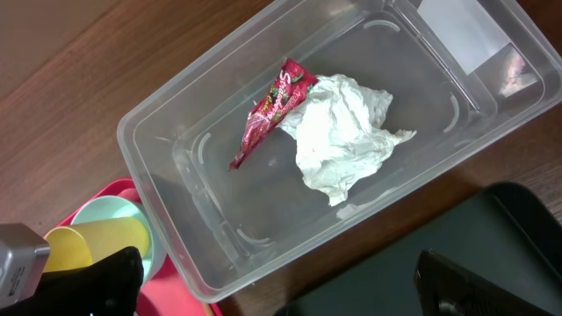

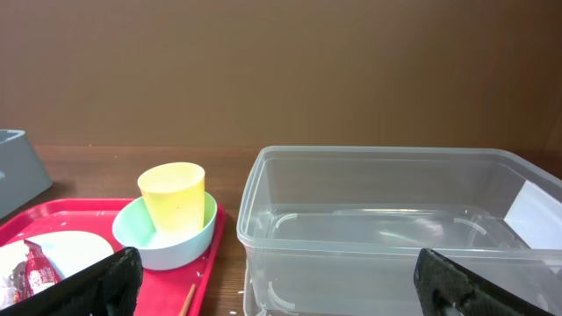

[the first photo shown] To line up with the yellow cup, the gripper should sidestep left.
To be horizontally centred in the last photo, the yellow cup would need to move right.
